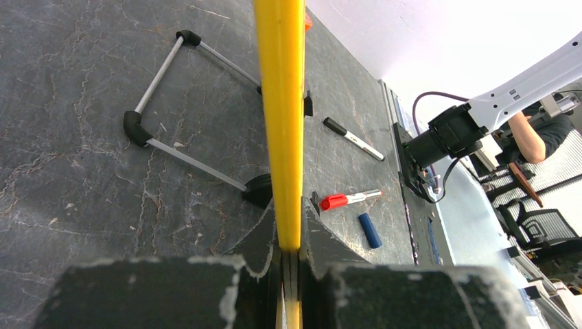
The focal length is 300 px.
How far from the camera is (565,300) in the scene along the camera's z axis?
0.803 m

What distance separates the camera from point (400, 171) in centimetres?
54.1

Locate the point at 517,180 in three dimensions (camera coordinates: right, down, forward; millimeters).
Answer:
(2321, 152, 3082)

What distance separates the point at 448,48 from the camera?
2.457ft

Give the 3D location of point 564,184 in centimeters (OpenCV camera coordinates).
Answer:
(262.1, 18.2, 287.4)

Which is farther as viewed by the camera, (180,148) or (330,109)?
(330,109)

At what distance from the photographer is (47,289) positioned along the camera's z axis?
5.29 inches

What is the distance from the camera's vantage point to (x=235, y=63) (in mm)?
342

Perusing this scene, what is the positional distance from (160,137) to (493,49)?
2.757 feet

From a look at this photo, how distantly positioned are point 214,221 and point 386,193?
0.996 feet

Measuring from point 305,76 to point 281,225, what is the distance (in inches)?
16.58

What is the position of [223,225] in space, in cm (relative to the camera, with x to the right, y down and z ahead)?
(-5.3, 4.4, 21.9)

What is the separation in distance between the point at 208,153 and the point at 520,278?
2.882 ft

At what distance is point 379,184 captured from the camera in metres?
0.450

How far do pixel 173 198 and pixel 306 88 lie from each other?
295 millimetres

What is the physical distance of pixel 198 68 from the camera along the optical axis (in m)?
0.290

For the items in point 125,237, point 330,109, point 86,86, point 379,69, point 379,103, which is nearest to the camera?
point 125,237

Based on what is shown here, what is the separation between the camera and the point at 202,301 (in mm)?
31

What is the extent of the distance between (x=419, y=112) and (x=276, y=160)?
0.920 metres

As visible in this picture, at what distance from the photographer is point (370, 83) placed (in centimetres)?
71.7

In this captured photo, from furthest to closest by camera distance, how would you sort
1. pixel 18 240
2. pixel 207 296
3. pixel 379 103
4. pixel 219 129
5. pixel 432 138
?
pixel 379 103 > pixel 432 138 > pixel 219 129 > pixel 18 240 > pixel 207 296

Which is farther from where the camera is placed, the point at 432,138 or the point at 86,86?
the point at 432,138

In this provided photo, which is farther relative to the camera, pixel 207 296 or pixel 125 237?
pixel 125 237
